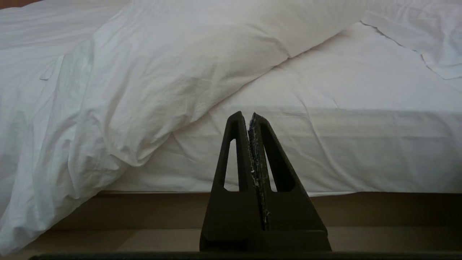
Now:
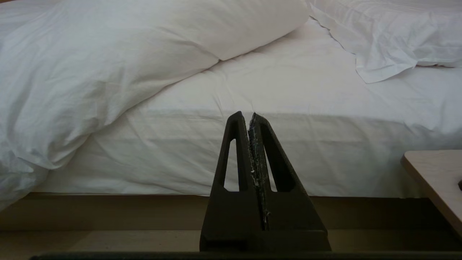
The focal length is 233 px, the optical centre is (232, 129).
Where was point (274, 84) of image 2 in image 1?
[350, 80]
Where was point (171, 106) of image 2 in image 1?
[255, 103]
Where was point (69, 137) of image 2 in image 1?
[157, 134]
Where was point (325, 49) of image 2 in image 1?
[383, 47]
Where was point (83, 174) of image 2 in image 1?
[155, 173]
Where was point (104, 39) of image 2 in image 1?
[197, 35]
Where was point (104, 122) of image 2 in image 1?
[190, 119]
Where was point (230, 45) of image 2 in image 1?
[302, 42]
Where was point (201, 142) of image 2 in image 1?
[281, 139]
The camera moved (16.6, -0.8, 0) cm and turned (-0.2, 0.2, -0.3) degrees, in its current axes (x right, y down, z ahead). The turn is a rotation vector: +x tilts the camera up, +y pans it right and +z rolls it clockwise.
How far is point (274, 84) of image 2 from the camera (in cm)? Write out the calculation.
In image 1: (350, 80)
Lens distortion: small
Corrected for the turn = (350, 80) rotated by (0.2, -0.2, 0.3) degrees = (349, 80)
Parallax in x = 349 - 274 = 75 px
Pixels from centre = 349 - 232 = 117 px
Depth = (focal length * move right - pixels from centre * move ahead) / parallax = (233 * 16.6 - 117 * 0) / 75 = (3867.8 - 0) / 75 = 3867.8 / 75 = 51.6 cm
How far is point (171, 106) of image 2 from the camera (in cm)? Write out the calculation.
In image 1: (255, 103)
Lens distortion: small
Corrected for the turn = (255, 103) rotated by (0.2, -0.2, 0.3) degrees = (254, 102)
Parallax in x = 254 - 171 = 83 px
Pixels from centre = 254 - 232 = 22 px
Depth = (focal length * move right - pixels from centre * move ahead) / parallax = (233 * 16.6 - 22 * 0) / 83 = (3867.8 - 0) / 83 = 3867.8 / 83 = 46.6 cm
